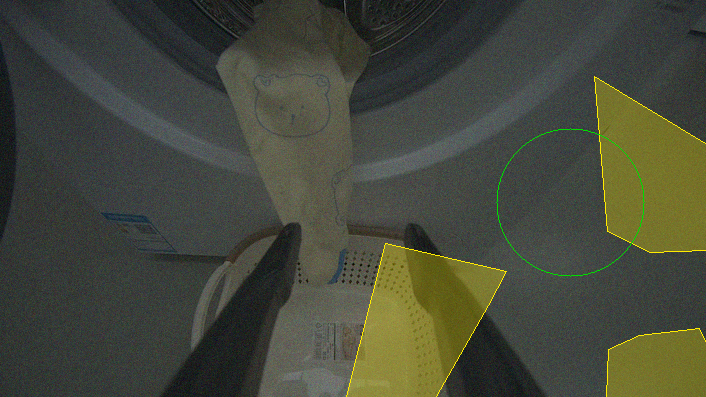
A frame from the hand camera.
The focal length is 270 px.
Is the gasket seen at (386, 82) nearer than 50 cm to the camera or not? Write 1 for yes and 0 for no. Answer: 1
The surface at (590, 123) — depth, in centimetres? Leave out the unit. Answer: 25.1
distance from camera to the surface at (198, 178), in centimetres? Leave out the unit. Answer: 30.9
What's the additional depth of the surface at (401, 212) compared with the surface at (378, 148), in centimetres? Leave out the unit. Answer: 6.2
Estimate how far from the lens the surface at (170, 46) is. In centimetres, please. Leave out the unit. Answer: 21.6
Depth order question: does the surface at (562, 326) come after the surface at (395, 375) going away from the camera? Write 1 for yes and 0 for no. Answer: 1
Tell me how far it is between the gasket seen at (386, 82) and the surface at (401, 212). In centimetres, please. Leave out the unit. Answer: 17.6
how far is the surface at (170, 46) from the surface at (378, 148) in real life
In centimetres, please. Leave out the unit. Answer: 21.0
